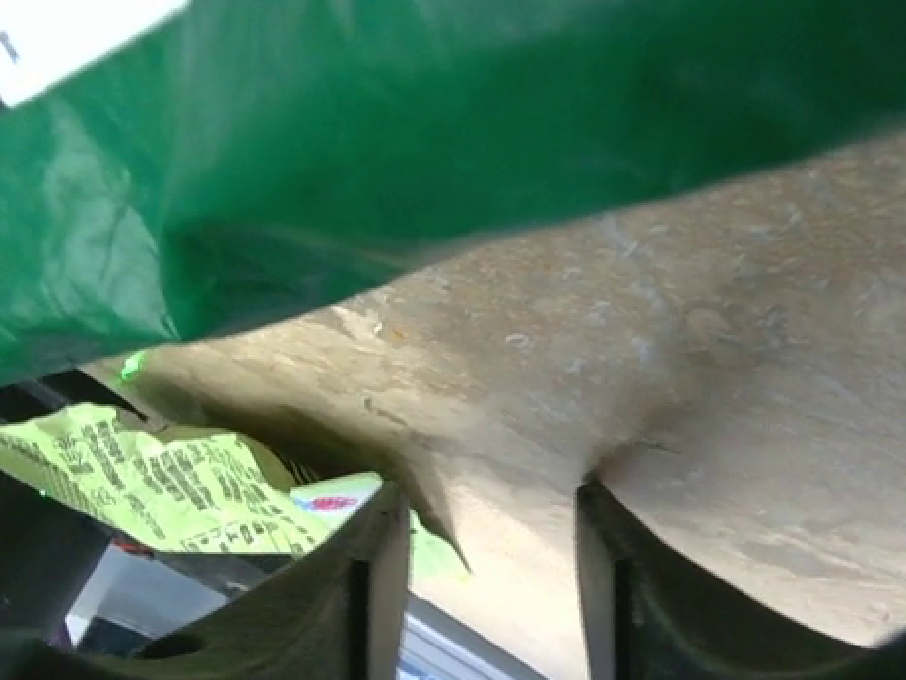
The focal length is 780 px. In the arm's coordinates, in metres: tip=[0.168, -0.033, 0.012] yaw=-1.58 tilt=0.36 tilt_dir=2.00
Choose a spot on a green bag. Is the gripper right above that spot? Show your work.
Green bag: at (605, 85)
Spot straight below the gripper: (504, 462)
Gap right in the picture: about 0.011 m
Gap up in the picture: about 0.095 m
Picture right, in the arm's axes = (cos(yaw), sin(yaw)) = (cos(-1.58), sin(-1.58)) = (-0.009, -1.000)
Picture up, in the arm's axes = (-sin(yaw), cos(yaw)) = (1.000, -0.009)
Move = gap right * picture right + gap up * picture up = 0.011 * (-0.009, -1.000) + 0.095 * (1.000, -0.009) = (0.095, -0.012) m
Goal = tip + move = (0.168, -0.033) + (0.095, -0.012) = (0.263, -0.045) m
Distance to move = sqrt(0.095^2 + (-0.012)^2) = 0.096 m
Lined up (within 0.02 m)? 0.096 >= 0.02, so no
